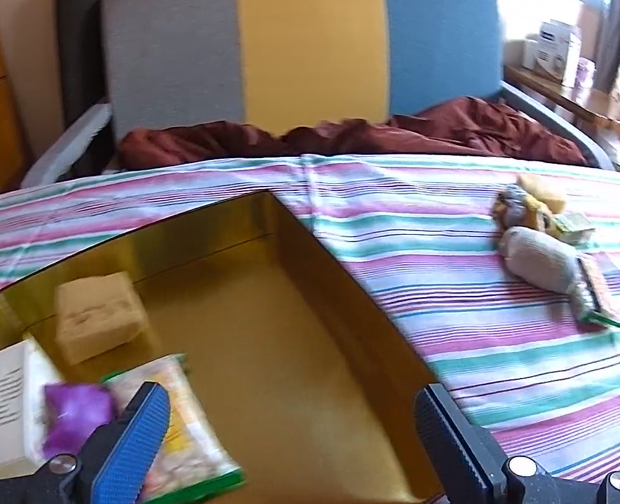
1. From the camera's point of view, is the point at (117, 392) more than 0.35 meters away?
No
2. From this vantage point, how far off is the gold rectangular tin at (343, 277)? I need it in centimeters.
25.1 centimeters or so.
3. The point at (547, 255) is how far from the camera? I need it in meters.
0.293 meters from the camera.
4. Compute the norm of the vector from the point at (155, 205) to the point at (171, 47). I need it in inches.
Straight line: 25.5 inches.
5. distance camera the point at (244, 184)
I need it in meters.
0.437 meters or so.
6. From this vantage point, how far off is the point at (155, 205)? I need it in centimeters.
Roughly 41.3 centimeters.
